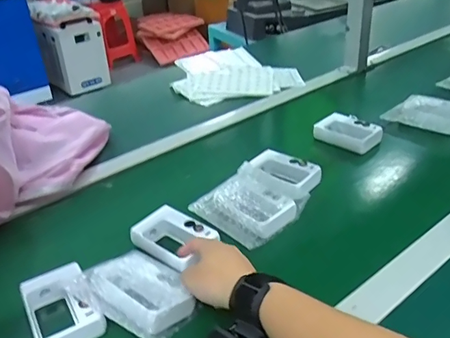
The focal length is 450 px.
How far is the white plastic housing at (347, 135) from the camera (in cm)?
76.9
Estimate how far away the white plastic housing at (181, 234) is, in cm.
55.6
